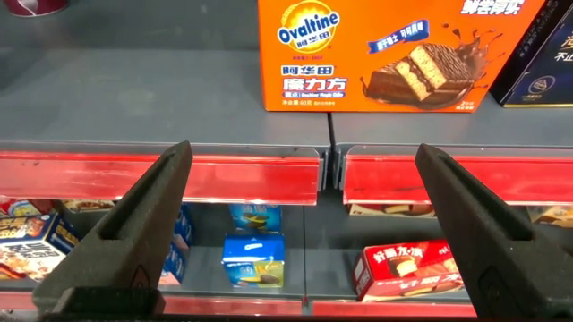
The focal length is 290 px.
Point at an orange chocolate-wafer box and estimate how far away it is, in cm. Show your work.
Location: (376, 54)
Endpoints: (260, 56), (508, 56)
Span in the image = 508 − 260 = 248 px
Actual span ≈ 17.0 cm
Distance from the camera = focal length × actual span / span in the image = 290 × 17.0 / 248 = 19.9 cm
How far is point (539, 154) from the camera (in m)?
0.211
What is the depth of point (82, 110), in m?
0.251
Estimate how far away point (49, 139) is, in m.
0.228
